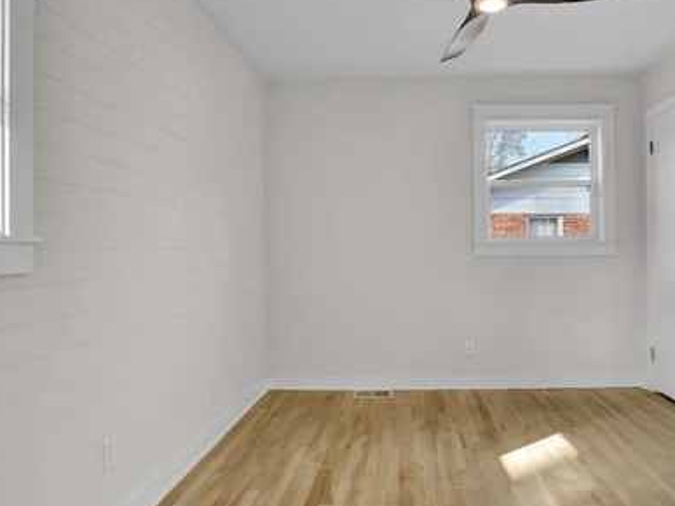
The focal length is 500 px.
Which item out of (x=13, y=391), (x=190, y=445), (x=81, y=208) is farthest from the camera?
(x=190, y=445)

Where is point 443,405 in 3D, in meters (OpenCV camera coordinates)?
(0.80, 1.13, 3.63)

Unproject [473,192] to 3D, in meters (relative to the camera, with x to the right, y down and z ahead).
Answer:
(1.14, -0.50, 4.01)

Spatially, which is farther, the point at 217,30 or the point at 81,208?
the point at 217,30

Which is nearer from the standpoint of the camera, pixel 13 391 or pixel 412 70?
pixel 13 391

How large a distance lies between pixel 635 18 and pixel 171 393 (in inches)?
135

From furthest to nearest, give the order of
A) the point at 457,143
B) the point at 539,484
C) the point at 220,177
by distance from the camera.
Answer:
the point at 457,143 → the point at 220,177 → the point at 539,484

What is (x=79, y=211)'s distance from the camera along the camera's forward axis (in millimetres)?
1979

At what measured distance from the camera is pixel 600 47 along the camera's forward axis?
3292 millimetres

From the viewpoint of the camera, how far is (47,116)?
5.96 ft

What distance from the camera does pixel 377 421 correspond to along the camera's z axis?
3368 mm

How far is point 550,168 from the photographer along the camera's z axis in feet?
13.3

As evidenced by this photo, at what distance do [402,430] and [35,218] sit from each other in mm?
2337

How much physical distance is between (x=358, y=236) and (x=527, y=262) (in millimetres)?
1426

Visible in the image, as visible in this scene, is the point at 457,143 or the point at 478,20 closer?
the point at 478,20

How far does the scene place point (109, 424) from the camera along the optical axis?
214 centimetres

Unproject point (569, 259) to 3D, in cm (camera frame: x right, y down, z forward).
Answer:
(194, 5, 391)

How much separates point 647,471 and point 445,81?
315cm

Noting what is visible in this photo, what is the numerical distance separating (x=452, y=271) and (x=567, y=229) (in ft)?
3.46

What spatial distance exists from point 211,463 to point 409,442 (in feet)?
3.64

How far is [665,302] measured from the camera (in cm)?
347

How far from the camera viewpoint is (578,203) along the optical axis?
3987 mm

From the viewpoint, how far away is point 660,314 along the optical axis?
11.7 feet
